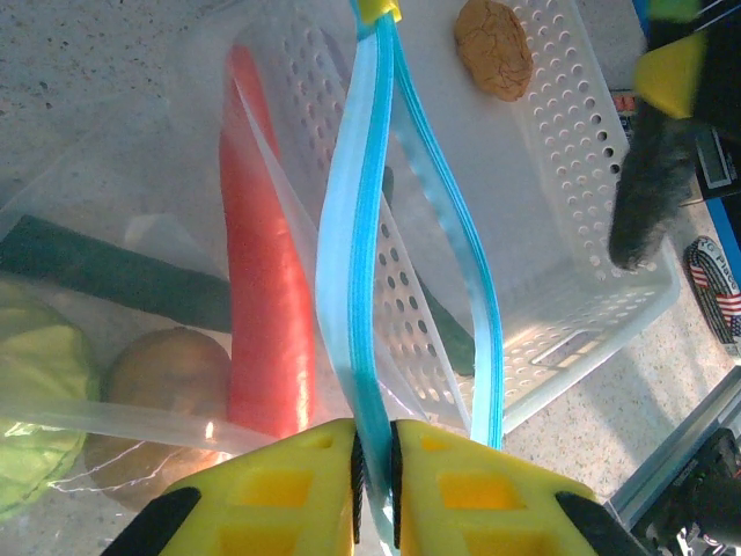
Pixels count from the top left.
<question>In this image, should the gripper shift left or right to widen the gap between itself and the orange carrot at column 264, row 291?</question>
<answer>right</answer>
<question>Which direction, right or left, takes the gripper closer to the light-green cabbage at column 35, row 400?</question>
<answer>left</answer>
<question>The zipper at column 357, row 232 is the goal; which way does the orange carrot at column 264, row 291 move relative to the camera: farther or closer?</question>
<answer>closer</answer>
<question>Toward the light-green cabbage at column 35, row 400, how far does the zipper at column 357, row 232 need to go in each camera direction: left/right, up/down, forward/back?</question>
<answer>left: 12.9 cm, then down: 5.7 cm, then forward: 8.4 cm</answer>
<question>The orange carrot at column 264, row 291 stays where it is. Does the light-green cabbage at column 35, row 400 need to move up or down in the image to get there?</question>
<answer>up</answer>
